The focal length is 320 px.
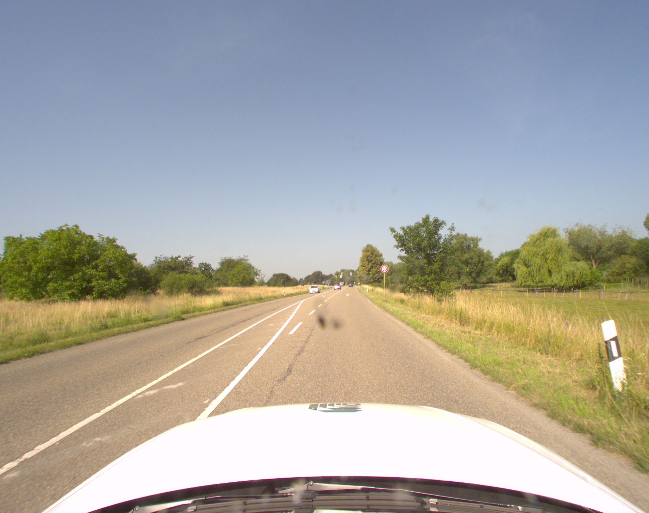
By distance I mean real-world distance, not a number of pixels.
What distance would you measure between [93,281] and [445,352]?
33068 mm

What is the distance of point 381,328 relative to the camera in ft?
34.8

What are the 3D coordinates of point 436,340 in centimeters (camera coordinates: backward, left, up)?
(-787, -284, -210)

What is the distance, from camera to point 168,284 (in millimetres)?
48127

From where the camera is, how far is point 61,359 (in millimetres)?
7007

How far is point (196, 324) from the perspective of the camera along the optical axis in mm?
13364

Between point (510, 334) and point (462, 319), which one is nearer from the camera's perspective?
point (510, 334)

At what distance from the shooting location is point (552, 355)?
6422mm

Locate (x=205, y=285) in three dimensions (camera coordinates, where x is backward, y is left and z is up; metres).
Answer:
(-49.87, 18.52, -4.56)

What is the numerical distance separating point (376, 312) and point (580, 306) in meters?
30.3

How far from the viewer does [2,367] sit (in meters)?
6.44

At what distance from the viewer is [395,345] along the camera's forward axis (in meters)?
7.65

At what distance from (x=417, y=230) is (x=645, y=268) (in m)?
71.1

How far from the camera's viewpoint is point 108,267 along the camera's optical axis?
97.6 ft

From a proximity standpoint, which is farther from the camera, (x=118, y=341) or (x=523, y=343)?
(x=118, y=341)

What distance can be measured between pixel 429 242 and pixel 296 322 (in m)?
13.1

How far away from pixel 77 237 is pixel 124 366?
2876cm

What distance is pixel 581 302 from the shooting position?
39.1 meters

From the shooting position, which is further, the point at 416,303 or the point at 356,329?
the point at 416,303

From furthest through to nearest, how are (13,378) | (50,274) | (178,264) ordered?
1. (178,264)
2. (50,274)
3. (13,378)

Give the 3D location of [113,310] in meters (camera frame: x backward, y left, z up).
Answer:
(-23.31, 15.35, -3.95)

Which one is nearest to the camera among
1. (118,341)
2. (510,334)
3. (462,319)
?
(510,334)

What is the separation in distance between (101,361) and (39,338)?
5.24m
